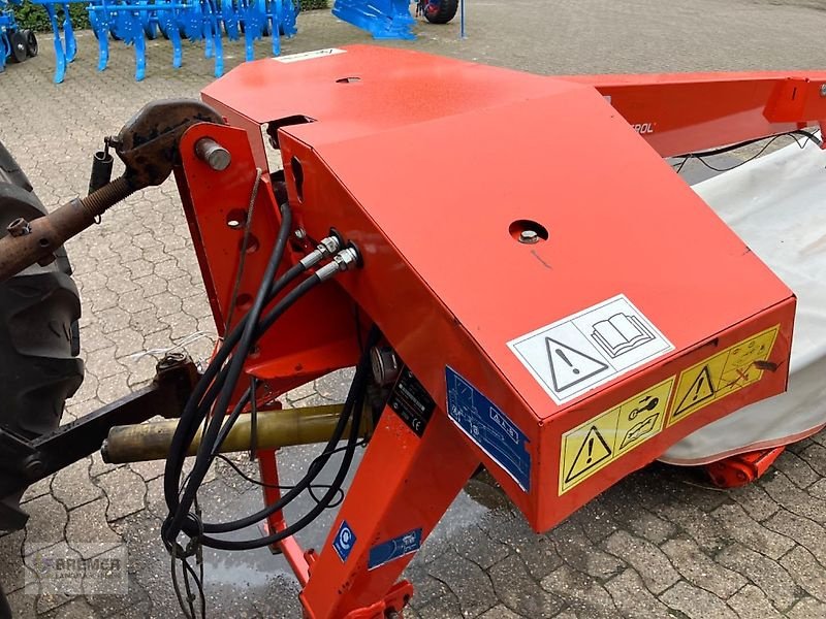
the grey paving stone seen at 761,574 observed depth (m): 2.25
the blue label seen at 488,428 depth (m): 1.27
the warning sticker seen at 589,348 distance from viewpoint (m): 1.26
depth of the spot at 510,151 (m): 1.46
closest to lens, the spot at 597,291 or the spot at 220,264: spot at 597,291
depth of the spot at 559,150 (m): 1.48
